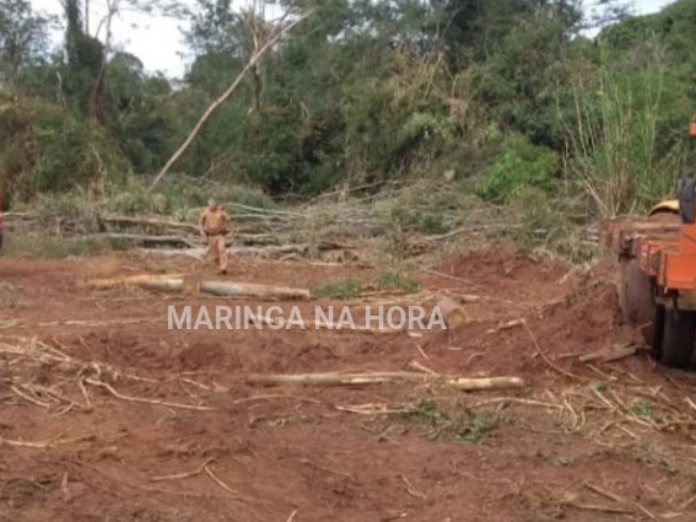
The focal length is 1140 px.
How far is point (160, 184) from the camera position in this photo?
1134 inches

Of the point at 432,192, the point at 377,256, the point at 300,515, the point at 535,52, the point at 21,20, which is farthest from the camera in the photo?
the point at 21,20

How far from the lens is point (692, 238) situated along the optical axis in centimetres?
855

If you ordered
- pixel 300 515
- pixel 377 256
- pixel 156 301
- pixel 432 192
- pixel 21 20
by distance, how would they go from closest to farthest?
pixel 300 515 < pixel 156 301 < pixel 377 256 < pixel 432 192 < pixel 21 20

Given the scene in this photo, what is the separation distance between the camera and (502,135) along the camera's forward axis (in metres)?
27.9

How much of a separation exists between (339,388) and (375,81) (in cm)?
2209

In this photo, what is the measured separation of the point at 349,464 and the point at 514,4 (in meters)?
27.2

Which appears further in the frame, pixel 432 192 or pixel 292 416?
pixel 432 192

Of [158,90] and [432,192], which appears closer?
[432,192]

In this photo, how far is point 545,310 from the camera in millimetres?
11667

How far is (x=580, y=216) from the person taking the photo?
2083 cm

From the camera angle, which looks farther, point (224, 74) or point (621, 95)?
point (224, 74)

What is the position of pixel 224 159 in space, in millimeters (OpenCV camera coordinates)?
(-3611, -2965, 33198)

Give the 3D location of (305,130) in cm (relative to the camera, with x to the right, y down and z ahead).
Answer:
(-122, -366, 3224)

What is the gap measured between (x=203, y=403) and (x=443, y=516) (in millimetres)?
2969

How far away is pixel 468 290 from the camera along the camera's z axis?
1648 cm

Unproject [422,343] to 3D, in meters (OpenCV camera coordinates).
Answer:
(0.70, 0.77, 10.70)

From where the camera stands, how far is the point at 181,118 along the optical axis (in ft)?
123

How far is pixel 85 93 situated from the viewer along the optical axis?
1392 inches

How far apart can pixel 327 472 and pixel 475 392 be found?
2.17 meters

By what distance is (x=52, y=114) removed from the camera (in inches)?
1181

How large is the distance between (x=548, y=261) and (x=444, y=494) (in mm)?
12626

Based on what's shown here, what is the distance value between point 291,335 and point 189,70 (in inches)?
1161
